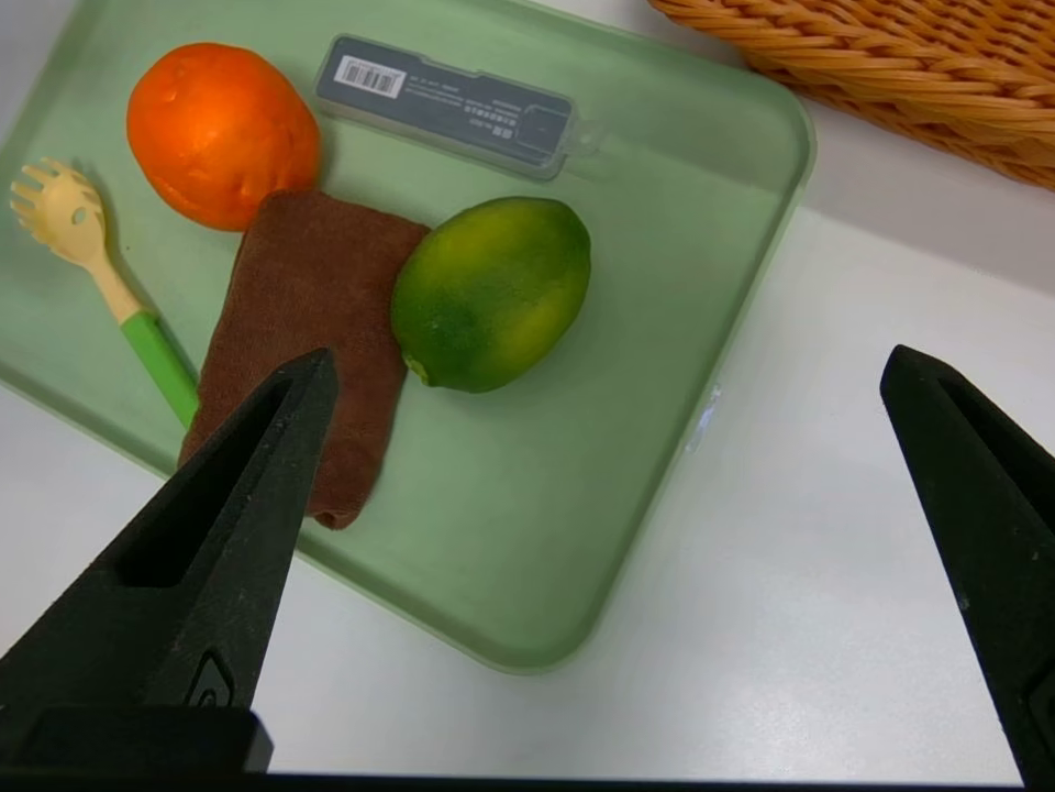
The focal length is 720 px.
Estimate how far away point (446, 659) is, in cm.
29.8
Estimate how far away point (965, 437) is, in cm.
9.3
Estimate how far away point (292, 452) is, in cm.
9.8
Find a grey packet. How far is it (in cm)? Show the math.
Location: (446, 107)
Opposite edges: (433, 145), (457, 67)
Size in the image = √((457 - 433)² + (145 - 67)²) = 82 px
True size ≈ 3.7 cm
Distance from the camera = focal length · true size / size in the image = 720 · 3.7 / 82 = 32.5 cm
